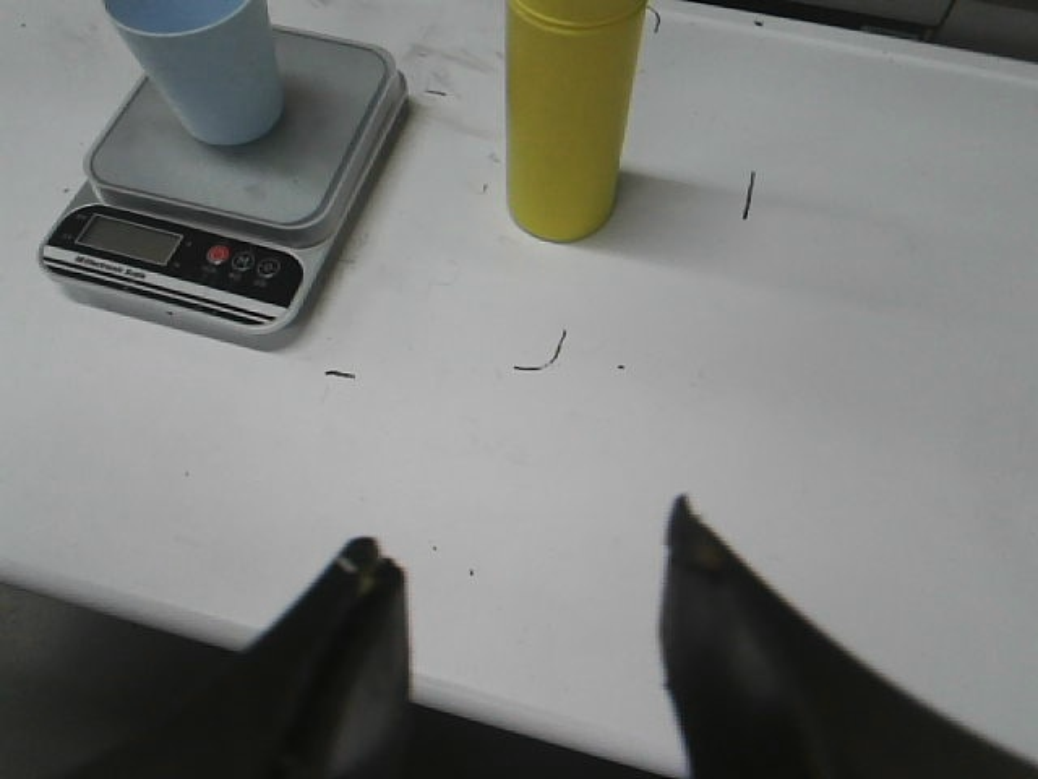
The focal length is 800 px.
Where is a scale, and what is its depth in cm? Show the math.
Pixel: (188, 234)
Edge pixels: (113, 116), (345, 233)
Span in pixels = √((345 − 113)² + (233 − 116)²) = 260 px
Actual span ≈ 14.9 cm
Distance from the camera = focal length × actual span / span in pixels = 800 × 14.9 / 260 = 45.8 cm
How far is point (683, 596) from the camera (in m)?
0.096
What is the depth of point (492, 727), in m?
0.357
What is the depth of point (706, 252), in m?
0.459
